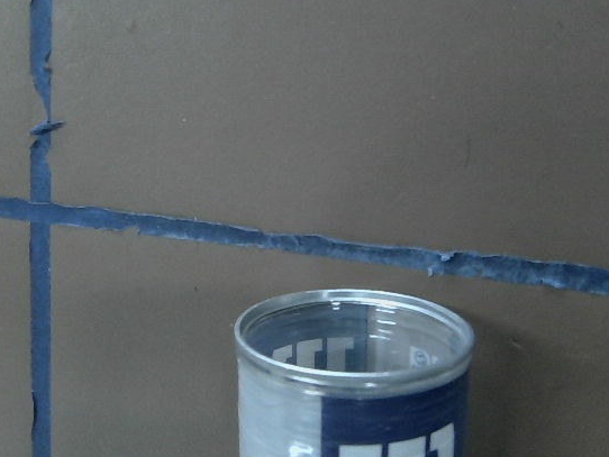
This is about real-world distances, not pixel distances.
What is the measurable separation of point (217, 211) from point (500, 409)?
135 millimetres

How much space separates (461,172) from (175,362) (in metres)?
0.142

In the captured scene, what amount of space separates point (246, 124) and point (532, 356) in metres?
0.141

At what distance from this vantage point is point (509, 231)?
0.195 m

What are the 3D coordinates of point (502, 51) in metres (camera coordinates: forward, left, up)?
(0.186, -0.070, 0.062)

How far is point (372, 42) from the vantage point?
19.2 centimetres

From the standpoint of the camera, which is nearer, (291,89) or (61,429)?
(291,89)

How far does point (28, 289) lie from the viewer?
233mm

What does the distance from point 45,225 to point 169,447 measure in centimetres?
11.4

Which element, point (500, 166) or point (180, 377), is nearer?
point (500, 166)

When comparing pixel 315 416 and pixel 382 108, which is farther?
pixel 382 108

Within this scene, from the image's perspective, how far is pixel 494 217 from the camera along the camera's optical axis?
0.639ft

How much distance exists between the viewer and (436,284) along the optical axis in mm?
202

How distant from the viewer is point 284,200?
0.207 m

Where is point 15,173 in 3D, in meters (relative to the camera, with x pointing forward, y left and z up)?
(0.225, 0.127, 0.024)

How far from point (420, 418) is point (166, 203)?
13.0 cm

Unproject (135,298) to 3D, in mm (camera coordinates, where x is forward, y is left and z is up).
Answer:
(225, 73, -30)

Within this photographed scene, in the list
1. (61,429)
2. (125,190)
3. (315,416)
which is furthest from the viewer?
(61,429)

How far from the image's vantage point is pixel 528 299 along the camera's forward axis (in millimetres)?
198

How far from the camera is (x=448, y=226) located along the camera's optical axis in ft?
0.649

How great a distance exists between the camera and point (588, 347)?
0.647 ft

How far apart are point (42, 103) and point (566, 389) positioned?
0.239 metres

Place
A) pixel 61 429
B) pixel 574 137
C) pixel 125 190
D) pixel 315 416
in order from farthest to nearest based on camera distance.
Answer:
pixel 61 429
pixel 125 190
pixel 574 137
pixel 315 416
